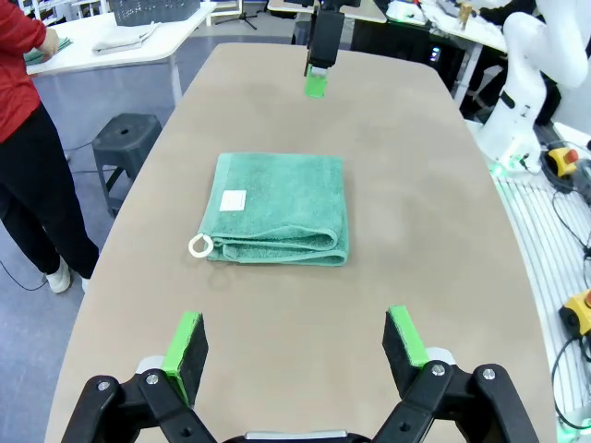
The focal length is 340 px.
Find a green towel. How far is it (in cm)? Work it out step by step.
Pixel: (276, 209)
Edges: (207, 207), (346, 211)
Span in pixels = √((346 − 207)² + (211 − 207)²) = 139 px
Physical span ≈ 18.2 cm
Distance = focal length × physical span / span in pixels = 340 × 18.2 / 139 = 44.5 cm
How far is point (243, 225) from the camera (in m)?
0.414
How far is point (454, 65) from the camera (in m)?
2.253
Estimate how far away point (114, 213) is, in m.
1.520
